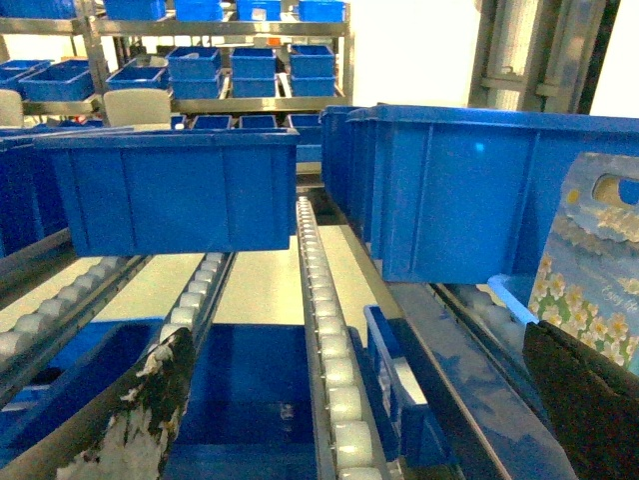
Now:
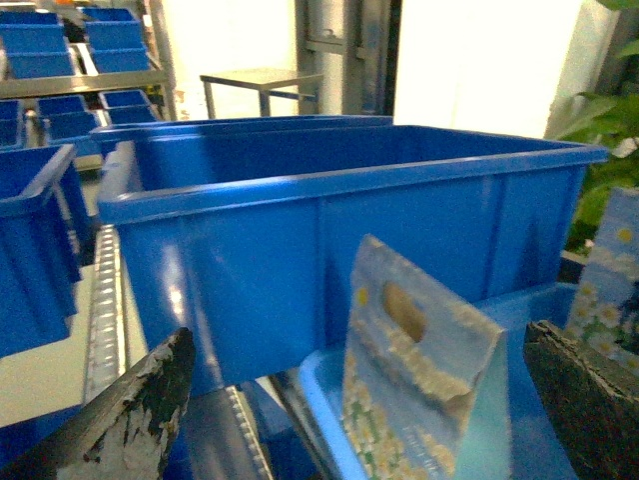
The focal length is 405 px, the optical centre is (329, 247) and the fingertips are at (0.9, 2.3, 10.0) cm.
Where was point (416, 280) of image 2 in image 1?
[636, 164]
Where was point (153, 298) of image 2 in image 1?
[393, 185]
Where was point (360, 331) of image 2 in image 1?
[564, 229]
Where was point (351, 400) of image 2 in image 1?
[541, 297]
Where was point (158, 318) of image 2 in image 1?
[391, 204]
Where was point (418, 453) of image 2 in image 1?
[618, 301]
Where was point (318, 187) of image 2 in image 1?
[537, 122]
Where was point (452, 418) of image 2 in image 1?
out of view
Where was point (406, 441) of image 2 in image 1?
[604, 299]
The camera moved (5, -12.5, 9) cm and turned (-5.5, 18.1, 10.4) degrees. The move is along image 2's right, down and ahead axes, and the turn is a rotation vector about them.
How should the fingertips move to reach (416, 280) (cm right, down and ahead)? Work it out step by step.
In image 1: (636, 164)
Lens distortion: small
With the camera's turn undone = (636, 164) rotated by (5.5, -18.1, -10.4) degrees = (455, 102)
Shift in y = 102 − 280 = -178 px
Pixels from centre = 102 − 247 = -145 px
Depth = (focal length × move down − pixels from centre × move ahead) / shift = (405 × (-12.5) − (-145) × 9) / (-178) = (-5062.5 − (-1305)) / (-178) = -3757.5 / (-178) = 21.1 cm
Right of the camera = (x − centre x) × depth / focal length = (416 − 329) × 21.1 / 405 = 4.5 cm
Down from the camera = (y − centre y) × depth / focal length = (280 − 247) × 21.1 / 405 = 1.7 cm
Offset = (right, down, depth) − fingertips = (4.5, 1.7, 21.1) − (0.9, 2.3, 10.0) = (3.6, -0.6, 11.1) cm
Would the fingertips close on that exact spot? no
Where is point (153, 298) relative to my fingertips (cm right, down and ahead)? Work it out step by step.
In image 1: (393, 185)
Lens distortion: small
With the camera's turn undone = (393, 185) rotated by (5.5, -18.1, -10.4) degrees = (248, 145)
Shift in y = 145 − 298 = -153 px
Pixels from centre = 145 − 247 = -102 px
Depth = (focal length × move down − pixels from centre × move ahead) / shift = (405 × (-12.5) − (-102) × 9) / (-153) = (-5062.5 − (-918)) / (-153) = -4144.5 / (-153) = 27.1 cm
Right of the camera ≈ -11.9 cm
Down from the camera ≈ 3.5 cm
Offset = (right, down, depth) − fingertips = (-11.9, 3.5, 27.1) − (0.9, 2.3, 10.0) = (-12.8, 1.2, 17.1) cm
Would the fingertips close on that exact spot? no
